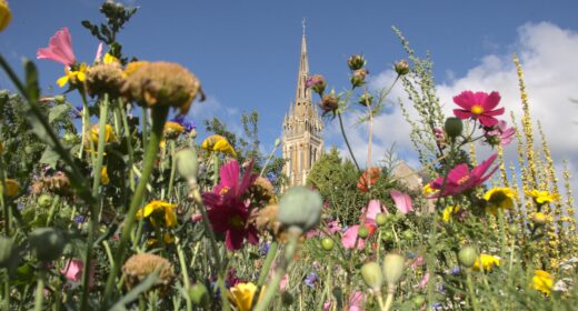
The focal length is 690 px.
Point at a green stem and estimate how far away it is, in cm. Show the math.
Position in the image: (138, 196)
Endpoints: (105, 307), (165, 107)
Apparent size = √((165 − 105)² + (307 − 107)²) = 209 px
Actual size ≈ 14.1 cm
Depth = focal length × actual size ÷ apparent size = 690 × 14.1 ÷ 209 = 46.6 cm
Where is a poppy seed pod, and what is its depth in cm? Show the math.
Position in the image: (300, 209)
Endpoints: (282, 224), (318, 193)
Apparent size = √((318 − 282)² + (224 − 193)²) = 48 px
Actual size ≈ 3.0 cm
Depth = focal length × actual size ÷ apparent size = 690 × 3.0 ÷ 48 = 43.1 cm
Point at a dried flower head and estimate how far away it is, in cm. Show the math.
Position in the image: (162, 86)
Endpoints: (125, 82), (201, 91)
Apparent size = √((201 − 125)² + (91 − 82)²) = 77 px
Actual size ≈ 5.1 cm
Depth = focal length × actual size ÷ apparent size = 690 × 5.1 ÷ 77 = 45.7 cm
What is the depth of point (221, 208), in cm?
67.0
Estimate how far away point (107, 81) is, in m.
0.62
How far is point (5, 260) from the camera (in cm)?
51.6
